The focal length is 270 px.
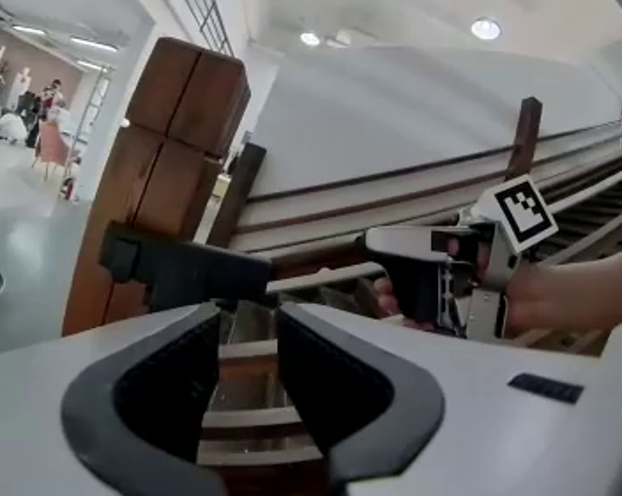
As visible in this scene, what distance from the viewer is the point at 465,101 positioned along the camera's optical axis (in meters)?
1.805

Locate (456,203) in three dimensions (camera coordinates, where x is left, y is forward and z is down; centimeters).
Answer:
(-112.8, 200.3, -29.1)

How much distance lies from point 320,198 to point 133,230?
160.4cm

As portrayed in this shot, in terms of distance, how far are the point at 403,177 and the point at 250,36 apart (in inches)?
206.75

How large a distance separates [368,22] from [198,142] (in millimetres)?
5816

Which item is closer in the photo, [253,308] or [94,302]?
[94,302]

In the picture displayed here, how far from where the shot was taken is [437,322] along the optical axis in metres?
0.296

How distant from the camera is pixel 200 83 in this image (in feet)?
1.005

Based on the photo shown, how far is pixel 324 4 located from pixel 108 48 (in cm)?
415.7

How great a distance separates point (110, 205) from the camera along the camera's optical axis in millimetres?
331

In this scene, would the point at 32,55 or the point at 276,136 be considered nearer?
the point at 276,136

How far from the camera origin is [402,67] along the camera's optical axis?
1709 mm

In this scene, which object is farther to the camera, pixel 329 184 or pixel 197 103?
pixel 329 184

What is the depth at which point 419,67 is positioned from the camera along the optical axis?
1.719 metres

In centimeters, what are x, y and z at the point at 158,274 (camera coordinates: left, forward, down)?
(20.4, 33.2, 4.5)

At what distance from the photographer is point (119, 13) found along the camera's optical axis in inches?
76.42

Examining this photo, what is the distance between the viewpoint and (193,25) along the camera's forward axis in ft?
9.010

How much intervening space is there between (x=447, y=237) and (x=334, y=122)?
174.0 centimetres

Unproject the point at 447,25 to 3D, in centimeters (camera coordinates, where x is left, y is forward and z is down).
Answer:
(-275.5, 367.9, -376.8)

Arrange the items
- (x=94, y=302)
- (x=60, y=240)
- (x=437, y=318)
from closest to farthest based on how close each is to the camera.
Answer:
(x=437, y=318) → (x=94, y=302) → (x=60, y=240)

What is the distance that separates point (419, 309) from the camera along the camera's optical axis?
30.2cm

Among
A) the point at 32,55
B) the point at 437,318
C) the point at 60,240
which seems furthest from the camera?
the point at 32,55

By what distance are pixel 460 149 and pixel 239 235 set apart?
1.772 metres
